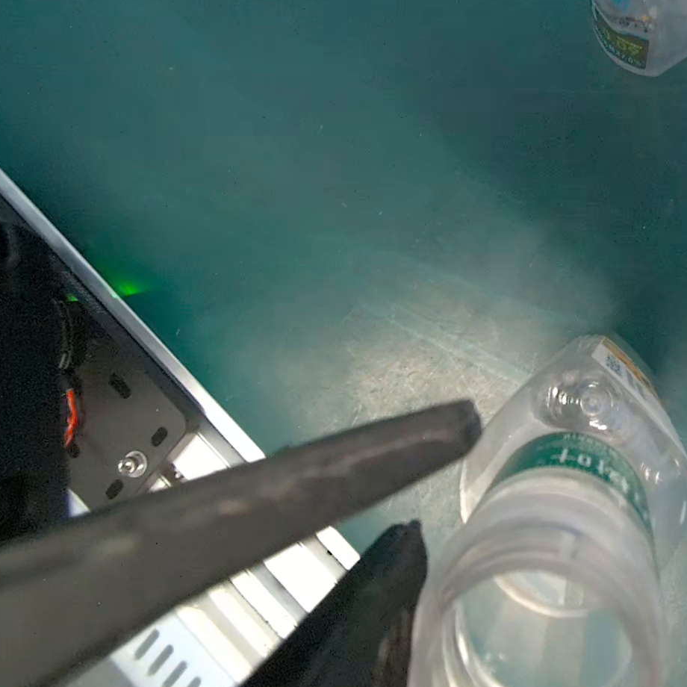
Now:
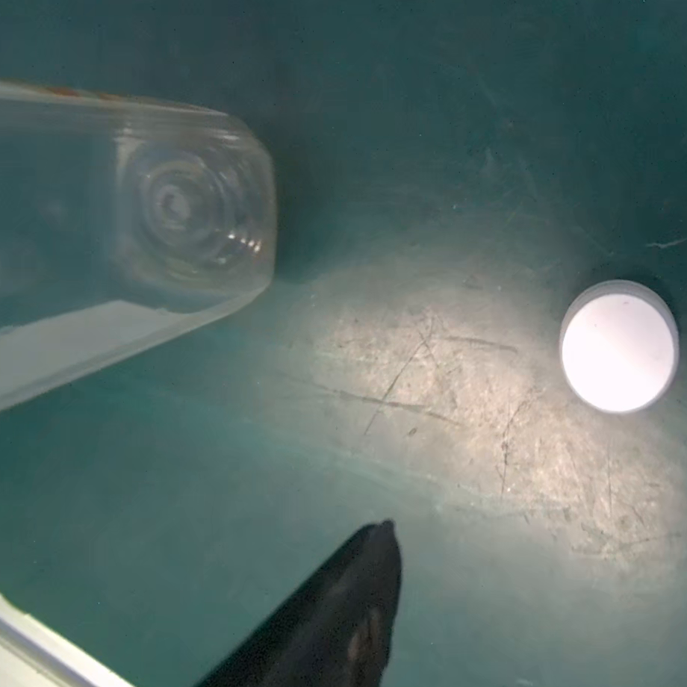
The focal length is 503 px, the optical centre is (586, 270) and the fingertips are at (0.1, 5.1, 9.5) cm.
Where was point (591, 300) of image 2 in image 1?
out of view
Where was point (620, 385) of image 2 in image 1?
out of view
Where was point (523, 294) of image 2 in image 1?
[681, 286]
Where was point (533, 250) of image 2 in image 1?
out of view
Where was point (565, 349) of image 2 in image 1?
out of view
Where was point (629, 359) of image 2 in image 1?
out of view
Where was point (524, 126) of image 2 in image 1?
out of view
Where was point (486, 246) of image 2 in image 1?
[662, 253]
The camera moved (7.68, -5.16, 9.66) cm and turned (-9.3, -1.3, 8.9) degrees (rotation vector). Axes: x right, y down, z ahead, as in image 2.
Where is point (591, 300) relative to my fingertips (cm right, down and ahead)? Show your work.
In image 1: out of view, so can't triangulate
Estimated depth ≈ 16.5 cm
Right of the camera = (x − centre x) × depth / focal length = (591 − 586) × 16.5 / 503 = 0.2 cm
Down from the camera = (y − centre y) × depth / focal length = (300 − 270) × 16.5 / 503 = 1.0 cm
From the fingertips = (right, down, depth) − fingertips = (0.2, 1.0, 16.5) − (0.1, 5.1, 9.5) = (0.1, -4.1, 7.0) cm
Between the fingers? no
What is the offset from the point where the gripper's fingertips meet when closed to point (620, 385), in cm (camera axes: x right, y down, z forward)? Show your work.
In image 1: out of view, so can't triangulate
Estimated depth ≈ 16.5 cm
Right of the camera ≈ 1.1 cm
Down from the camera ≈ 3.5 cm
From the fingertips = (right, down, depth) − fingertips = (1.1, 3.5, 16.5) − (0.1, 5.1, 9.5) = (1.0, -1.6, 7.0) cm
Between the fingers? no
